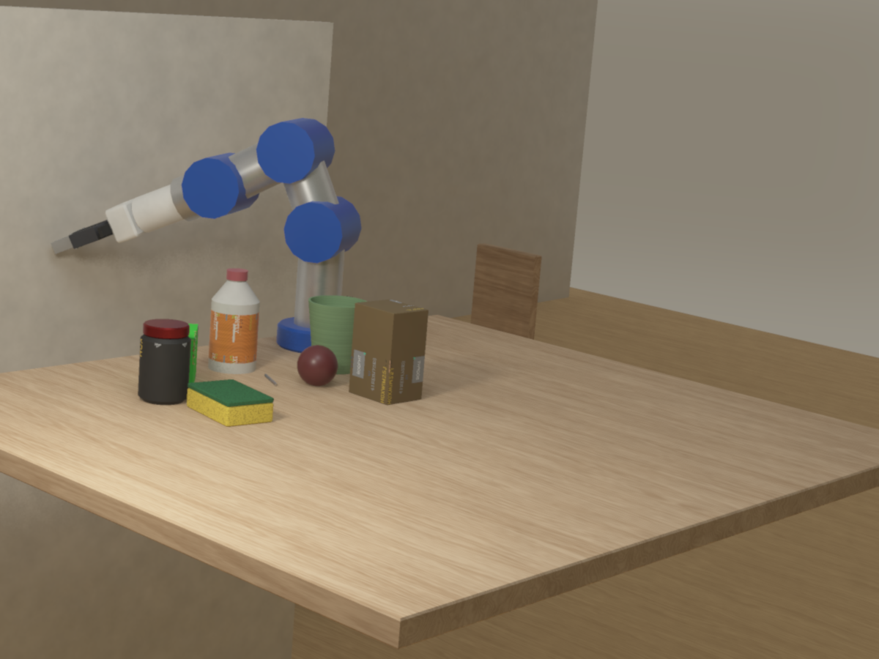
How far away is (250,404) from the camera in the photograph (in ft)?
6.915

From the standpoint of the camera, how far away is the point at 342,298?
2.461m

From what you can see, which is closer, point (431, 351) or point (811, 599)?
point (431, 351)

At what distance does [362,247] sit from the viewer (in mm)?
6272

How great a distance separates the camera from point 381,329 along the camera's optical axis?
7.409 ft

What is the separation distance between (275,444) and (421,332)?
32.7cm

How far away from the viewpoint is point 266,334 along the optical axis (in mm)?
3048

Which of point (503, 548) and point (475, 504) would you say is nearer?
point (503, 548)

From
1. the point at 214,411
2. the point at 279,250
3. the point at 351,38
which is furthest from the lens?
the point at 351,38

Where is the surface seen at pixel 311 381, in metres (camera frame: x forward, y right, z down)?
(2.316, -0.175, 0.071)

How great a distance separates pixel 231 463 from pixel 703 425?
69.1 cm

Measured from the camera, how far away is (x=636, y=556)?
1784 millimetres

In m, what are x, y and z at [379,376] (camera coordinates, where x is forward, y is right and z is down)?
(2.270, -0.081, 0.063)

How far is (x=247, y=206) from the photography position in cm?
258.7

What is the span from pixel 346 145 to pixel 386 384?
12.820 ft

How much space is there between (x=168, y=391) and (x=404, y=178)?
4.281 metres

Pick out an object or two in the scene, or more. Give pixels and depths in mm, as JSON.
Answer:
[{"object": "jar", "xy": [164, 362], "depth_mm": 2155}, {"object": "sponge", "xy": [230, 403], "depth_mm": 2089}]

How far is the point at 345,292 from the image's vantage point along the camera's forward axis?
624.2cm
